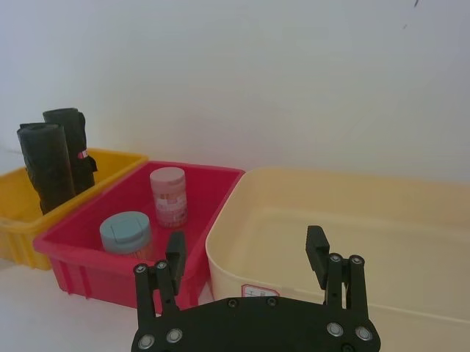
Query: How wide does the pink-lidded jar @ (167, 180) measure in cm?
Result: 5
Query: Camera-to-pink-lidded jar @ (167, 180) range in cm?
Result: 40
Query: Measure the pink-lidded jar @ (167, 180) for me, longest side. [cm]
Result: 9
